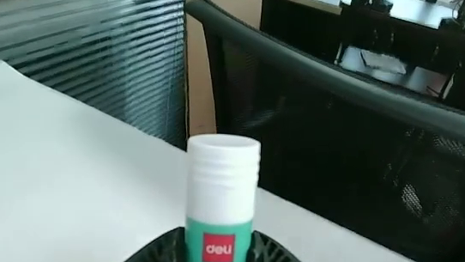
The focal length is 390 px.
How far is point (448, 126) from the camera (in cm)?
38.7
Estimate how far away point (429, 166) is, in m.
0.457
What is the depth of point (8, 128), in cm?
59.4
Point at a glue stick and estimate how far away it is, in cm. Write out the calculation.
Pixel: (223, 161)
Edge pixels: (187, 259), (245, 261)
Span in pixels = √((245 − 187)² + (261 − 259)²) = 58 px
Actual span ≈ 1.9 cm
Depth = focal length × actual span / span in pixels = 390 × 1.9 / 58 = 12.8 cm
